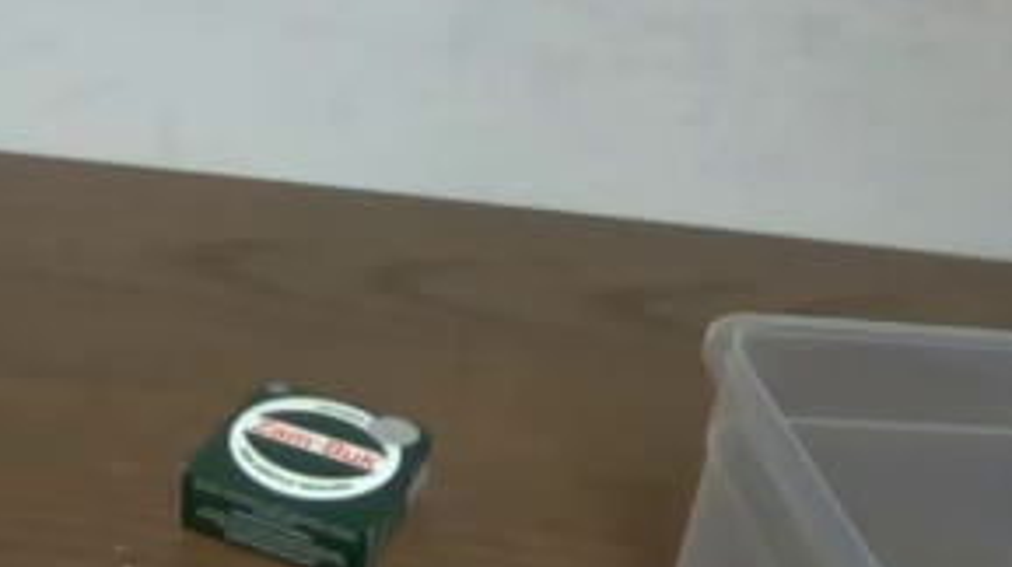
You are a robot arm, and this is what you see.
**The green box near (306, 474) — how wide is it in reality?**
It measures about 6.7 cm.

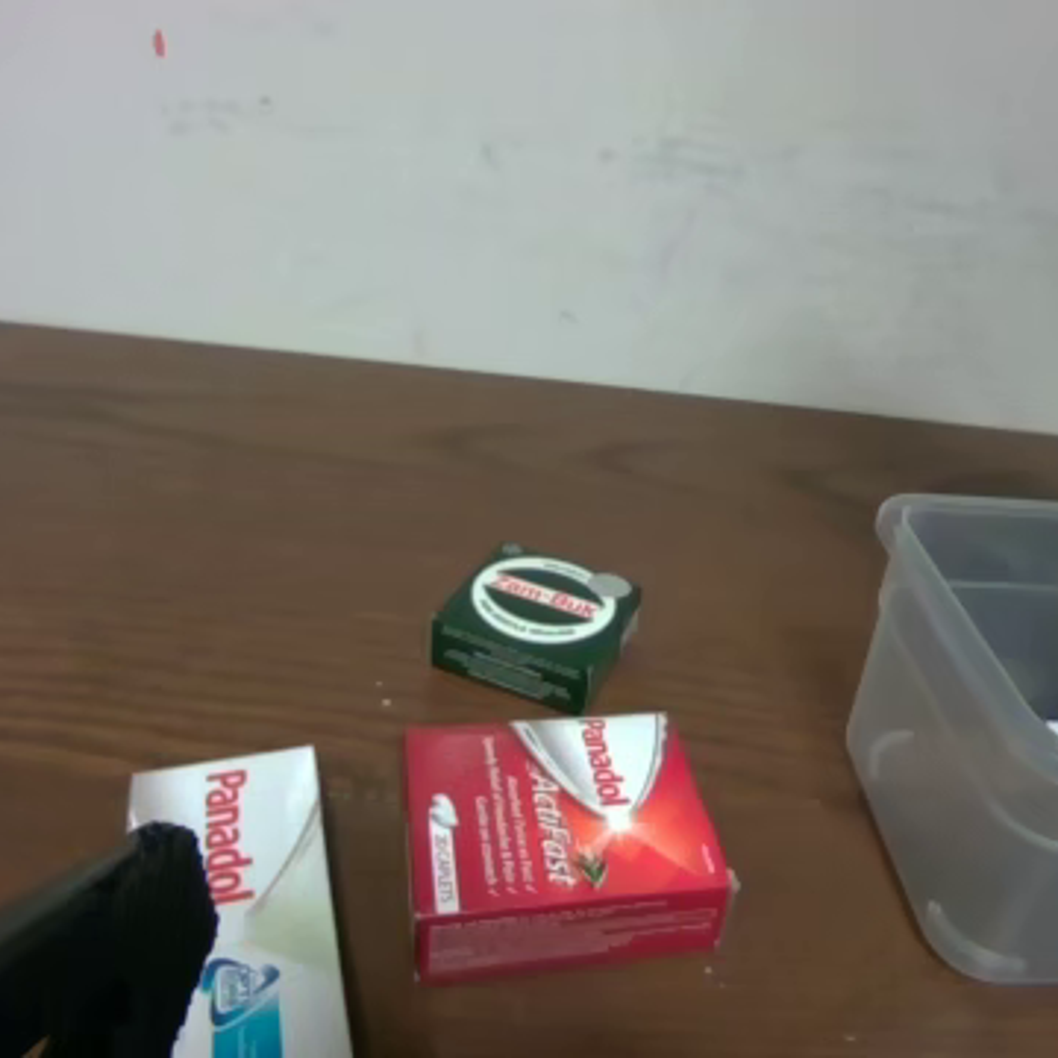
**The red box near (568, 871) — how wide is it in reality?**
It measures about 8.5 cm.

